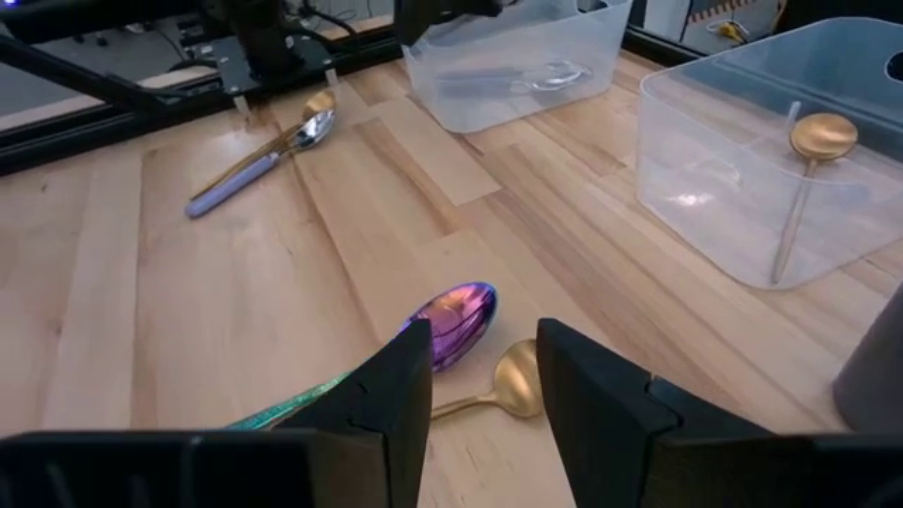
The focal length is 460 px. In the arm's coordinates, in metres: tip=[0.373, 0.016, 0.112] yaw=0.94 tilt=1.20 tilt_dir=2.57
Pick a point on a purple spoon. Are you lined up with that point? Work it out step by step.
Purple spoon: pixel (452, 323)
Spot straight below the gripper: below the picture
Error right in the picture ≈ -0.021 m
Error up in the picture ≈ 0.083 m
Picture right, in the arm's axes = (cos(yaw), sin(yaw)) = (cos(0.94), sin(0.94)) = (0.590, 0.808)
Picture up, in the arm's axes = (-sin(yaw), cos(yaw)) = (-0.808, 0.590)
Move = error right × picture right + error up × picture up = -0.021 × (0.590, 0.808) + 0.083 × (-0.808, 0.590) = (-0.079, 0.032) m
Target = tip + move = (0.373, 0.016) + (-0.079, 0.032) = (0.294, 0.048) m
Length of the move = √((-0.079)² + 0.032²) = 0.085 m
Lined up (within 0.02 m)? 0.085 ≥ 0.02, so no
